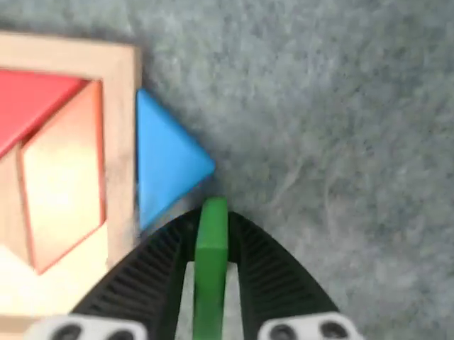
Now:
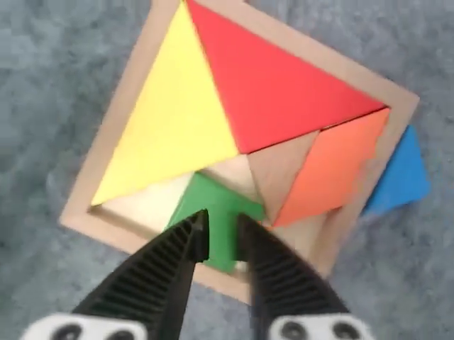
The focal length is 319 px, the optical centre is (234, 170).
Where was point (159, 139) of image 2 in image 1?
out of view
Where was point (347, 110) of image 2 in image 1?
[41, 104]
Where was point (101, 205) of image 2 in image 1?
out of view
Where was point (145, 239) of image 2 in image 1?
out of view
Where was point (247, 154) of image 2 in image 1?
out of view
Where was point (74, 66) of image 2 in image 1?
out of view
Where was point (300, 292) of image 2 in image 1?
on the gripper
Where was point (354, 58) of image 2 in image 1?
[37, 20]
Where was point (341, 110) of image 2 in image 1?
[32, 107]
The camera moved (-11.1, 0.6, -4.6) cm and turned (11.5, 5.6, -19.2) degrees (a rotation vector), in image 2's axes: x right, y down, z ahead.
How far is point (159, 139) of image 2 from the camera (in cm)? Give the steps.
Match in image 1: out of view, so can't triangulate
Depth ≈ 13.8 cm
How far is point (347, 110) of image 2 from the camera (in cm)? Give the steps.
Match in image 1: (41, 104)
Lens distortion: small
With the camera's turn undone = (41, 104) rotated by (-11.5, -5.6, 19.2) degrees = (29, 100)
Disparity in x = 29 - 347 = -318 px
Pixels from centre = 29 - 234 = -205 px
Depth = (focal length * move right - pixels from centre * move ahead) / disparity = (319 * (-11.1) - (-205) * (-4.6)) / (-318) = (-3540.9 - 943) / (-318) = -4483.9 / (-318) = 14.1 cm
